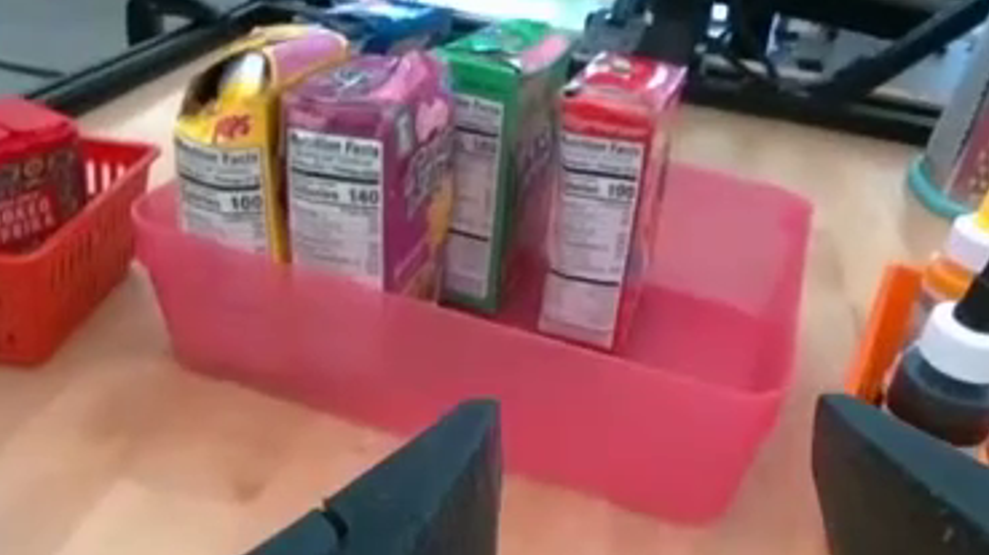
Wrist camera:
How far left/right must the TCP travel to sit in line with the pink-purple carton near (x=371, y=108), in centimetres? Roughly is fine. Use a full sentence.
The left-right offset of the pink-purple carton near (x=371, y=108) with respect to the end effector is 8 cm left.
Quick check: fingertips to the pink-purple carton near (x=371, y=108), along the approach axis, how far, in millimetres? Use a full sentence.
The forward offset of the pink-purple carton near (x=371, y=108) from the gripper's fingertips along the approach axis is 208 mm.
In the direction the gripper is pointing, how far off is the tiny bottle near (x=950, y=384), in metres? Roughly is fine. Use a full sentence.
The approach-axis offset between the TCP and the tiny bottle near (x=950, y=384) is 0.15 m.
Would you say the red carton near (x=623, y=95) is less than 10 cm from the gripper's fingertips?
no
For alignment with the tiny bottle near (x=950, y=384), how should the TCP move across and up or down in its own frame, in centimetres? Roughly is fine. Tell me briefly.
Move the gripper 11 cm right and 7 cm down.
